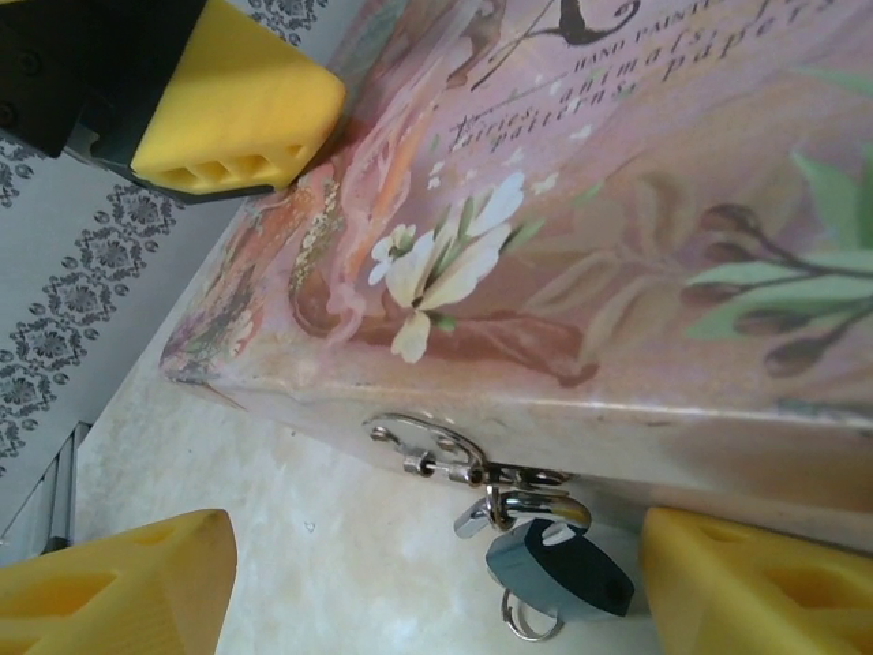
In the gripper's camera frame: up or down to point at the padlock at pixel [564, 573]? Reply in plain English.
Down.
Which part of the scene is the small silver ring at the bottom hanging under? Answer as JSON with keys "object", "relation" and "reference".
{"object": "small silver ring", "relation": "under", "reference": "dark teal and black piece"}
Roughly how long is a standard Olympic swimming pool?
50 metres
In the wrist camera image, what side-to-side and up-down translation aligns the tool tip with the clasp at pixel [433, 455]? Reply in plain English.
Needs 0.1 centimeters left and 1.9 centimeters up to point at the clasp at pixel [433, 455].
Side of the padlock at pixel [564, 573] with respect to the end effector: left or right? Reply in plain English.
right
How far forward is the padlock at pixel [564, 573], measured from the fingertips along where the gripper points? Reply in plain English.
Close to 0.6 centimeters.
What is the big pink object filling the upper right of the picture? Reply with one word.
Box
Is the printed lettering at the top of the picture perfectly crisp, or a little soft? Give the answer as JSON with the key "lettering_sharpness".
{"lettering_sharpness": "a little soft"}
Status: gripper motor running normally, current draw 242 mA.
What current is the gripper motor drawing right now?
The gripper motor is drawing 242 mA.
